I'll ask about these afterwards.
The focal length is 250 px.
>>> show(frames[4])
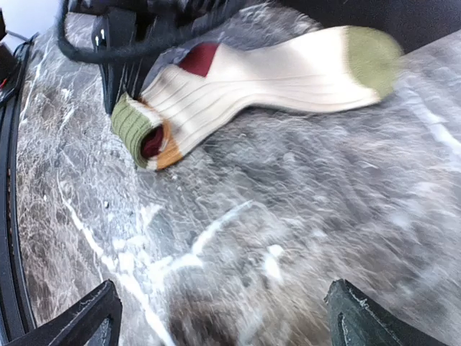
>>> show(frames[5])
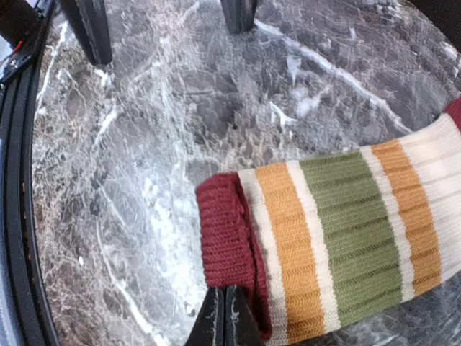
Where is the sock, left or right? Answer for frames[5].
right
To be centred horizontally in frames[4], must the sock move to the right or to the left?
left
